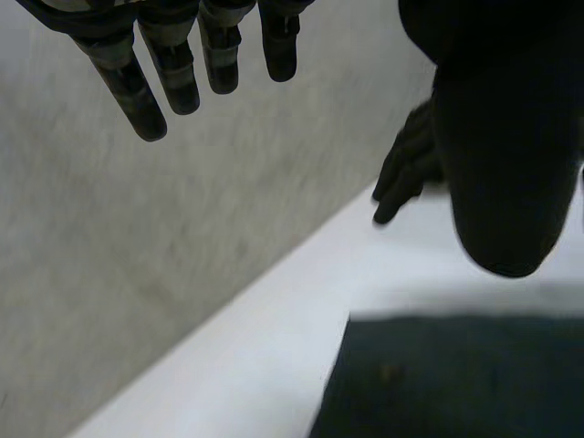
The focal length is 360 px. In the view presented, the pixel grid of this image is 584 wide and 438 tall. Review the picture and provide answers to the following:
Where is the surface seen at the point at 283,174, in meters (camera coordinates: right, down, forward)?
(-0.021, -0.102, 0.775)

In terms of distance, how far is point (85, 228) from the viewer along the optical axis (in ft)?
1.83

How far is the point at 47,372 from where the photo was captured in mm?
521

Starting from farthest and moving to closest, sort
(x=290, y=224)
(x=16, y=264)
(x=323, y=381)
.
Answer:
(x=290, y=224) → (x=16, y=264) → (x=323, y=381)

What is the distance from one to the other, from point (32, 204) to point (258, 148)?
1.325 feet

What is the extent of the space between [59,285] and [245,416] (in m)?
0.36

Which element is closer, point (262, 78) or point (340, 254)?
point (340, 254)

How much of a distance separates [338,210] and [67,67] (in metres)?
0.59

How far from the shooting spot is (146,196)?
0.61 m

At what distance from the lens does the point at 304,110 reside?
0.82 m

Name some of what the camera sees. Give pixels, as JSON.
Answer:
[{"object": "dark cloth", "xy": [455, 378]}]

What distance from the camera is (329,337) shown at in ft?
1.38

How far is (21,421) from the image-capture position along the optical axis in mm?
501

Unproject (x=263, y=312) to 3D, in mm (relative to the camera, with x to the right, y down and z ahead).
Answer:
(-47, 145, 574)

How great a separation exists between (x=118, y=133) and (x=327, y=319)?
45.2 cm

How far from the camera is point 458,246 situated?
0.46 m

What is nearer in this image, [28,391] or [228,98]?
[28,391]

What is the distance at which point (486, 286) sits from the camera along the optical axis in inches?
14.45
